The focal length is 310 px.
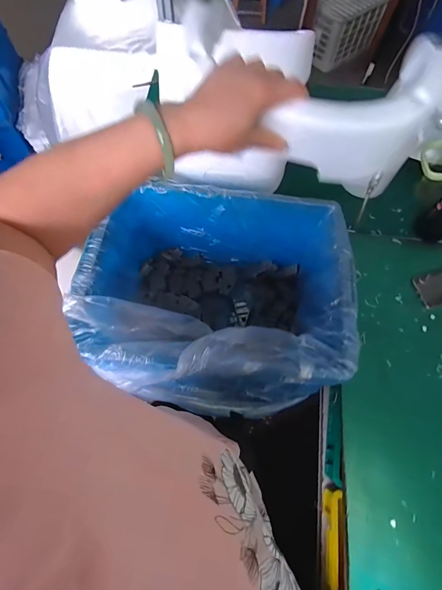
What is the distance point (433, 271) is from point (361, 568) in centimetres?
59.2

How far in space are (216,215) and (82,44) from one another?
0.79 meters

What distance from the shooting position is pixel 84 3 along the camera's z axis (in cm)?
92.8

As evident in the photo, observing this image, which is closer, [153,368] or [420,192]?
[153,368]

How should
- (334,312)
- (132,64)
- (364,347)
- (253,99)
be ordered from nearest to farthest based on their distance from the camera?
(253,99)
(334,312)
(364,347)
(132,64)

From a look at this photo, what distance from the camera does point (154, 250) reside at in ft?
3.16

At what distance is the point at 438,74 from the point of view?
0.33m

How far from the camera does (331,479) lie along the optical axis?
2.427 ft

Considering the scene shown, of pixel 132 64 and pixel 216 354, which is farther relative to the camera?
pixel 132 64

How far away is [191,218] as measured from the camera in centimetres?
77.4

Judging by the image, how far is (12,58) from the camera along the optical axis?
1.35 metres

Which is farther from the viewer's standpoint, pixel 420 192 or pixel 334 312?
pixel 420 192

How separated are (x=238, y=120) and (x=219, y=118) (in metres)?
0.02

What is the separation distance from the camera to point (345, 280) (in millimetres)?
620

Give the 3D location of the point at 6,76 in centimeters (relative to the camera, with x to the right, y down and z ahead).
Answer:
(-94.1, -95.8, 134.4)

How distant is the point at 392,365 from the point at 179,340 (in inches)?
18.11

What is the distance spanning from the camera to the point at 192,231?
81.0cm

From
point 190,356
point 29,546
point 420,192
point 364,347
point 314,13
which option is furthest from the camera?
point 314,13

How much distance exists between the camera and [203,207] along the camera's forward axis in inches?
28.90

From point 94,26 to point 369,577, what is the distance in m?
1.50

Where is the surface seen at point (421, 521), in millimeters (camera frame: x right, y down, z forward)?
(354, 399, 540)

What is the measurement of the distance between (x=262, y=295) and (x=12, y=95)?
1486 mm

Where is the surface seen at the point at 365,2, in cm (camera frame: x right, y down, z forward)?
(67.9, -137.5, 144.1)
